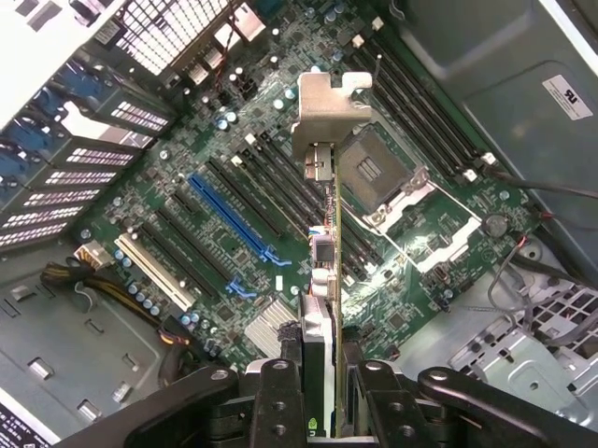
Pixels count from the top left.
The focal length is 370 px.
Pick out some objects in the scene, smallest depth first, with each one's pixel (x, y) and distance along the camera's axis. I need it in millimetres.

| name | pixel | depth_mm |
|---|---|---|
| black cable bundle | [76, 271] | 269 |
| black cable bundle | [177, 363] | 281 |
| black cable bundle | [523, 184] | 286 |
| green motherboard | [235, 134] | 314 |
| black cable bundle | [519, 260] | 346 |

